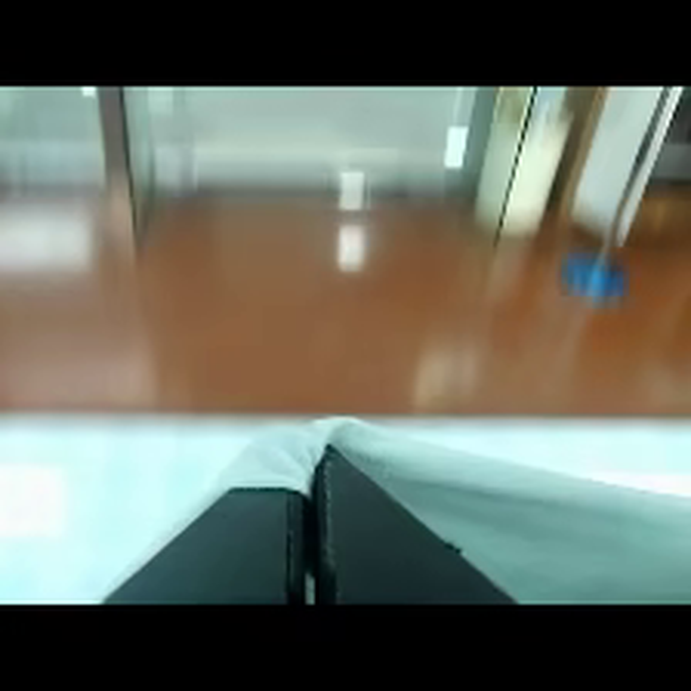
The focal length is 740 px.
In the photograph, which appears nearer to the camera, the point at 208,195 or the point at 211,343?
the point at 211,343

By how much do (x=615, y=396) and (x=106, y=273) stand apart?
0.77 m

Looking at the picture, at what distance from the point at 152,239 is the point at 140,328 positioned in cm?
24.7

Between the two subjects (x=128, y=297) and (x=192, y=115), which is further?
(x=192, y=115)

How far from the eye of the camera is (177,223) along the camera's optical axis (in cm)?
129.2

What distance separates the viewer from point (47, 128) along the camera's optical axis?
134.3cm

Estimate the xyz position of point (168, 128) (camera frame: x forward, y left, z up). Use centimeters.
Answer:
(140.9, 29.2, 43.7)

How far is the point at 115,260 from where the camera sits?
46.72 inches

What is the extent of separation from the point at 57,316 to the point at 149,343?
15.2cm

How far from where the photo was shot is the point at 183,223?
1.29 meters

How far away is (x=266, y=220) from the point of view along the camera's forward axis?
1.32 metres

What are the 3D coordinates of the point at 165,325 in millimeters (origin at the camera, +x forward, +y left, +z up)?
(1066, 225, 46)

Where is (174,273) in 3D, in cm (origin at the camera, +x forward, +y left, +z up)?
(117.2, 23.3, 13.4)

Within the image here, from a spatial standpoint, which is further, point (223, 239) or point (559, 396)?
point (223, 239)

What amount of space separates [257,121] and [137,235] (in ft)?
1.20

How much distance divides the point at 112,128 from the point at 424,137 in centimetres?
60.7

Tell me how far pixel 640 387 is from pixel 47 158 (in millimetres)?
1086

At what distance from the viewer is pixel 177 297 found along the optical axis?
1121 mm

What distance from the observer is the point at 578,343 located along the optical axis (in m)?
1.10

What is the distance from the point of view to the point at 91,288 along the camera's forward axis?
112.5cm

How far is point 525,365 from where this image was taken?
1.05 meters
